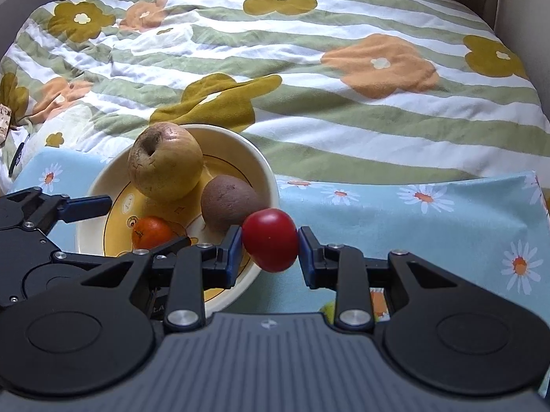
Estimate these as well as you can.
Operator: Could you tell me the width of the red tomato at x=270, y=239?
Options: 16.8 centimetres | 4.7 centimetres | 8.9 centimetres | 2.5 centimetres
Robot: 2.5 centimetres
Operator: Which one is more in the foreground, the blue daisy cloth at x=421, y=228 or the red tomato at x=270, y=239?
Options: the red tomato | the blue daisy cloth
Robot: the red tomato
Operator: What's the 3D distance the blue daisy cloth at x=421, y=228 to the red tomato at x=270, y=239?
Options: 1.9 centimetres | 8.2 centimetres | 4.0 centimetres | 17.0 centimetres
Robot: 17.0 centimetres
